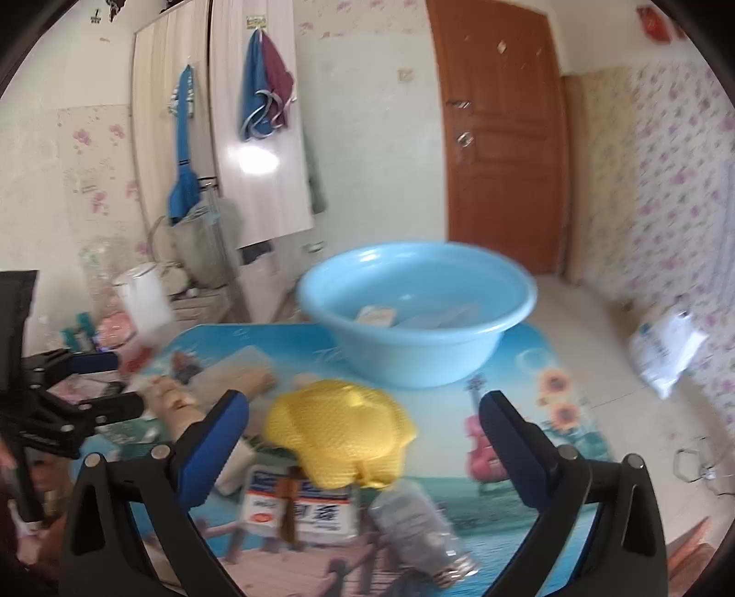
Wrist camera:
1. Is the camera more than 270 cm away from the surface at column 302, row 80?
no
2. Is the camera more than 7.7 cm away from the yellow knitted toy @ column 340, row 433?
yes
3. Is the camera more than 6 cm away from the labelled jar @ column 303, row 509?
yes
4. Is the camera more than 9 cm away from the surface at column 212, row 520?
yes
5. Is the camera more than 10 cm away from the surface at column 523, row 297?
yes
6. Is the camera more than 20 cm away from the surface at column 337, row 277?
yes
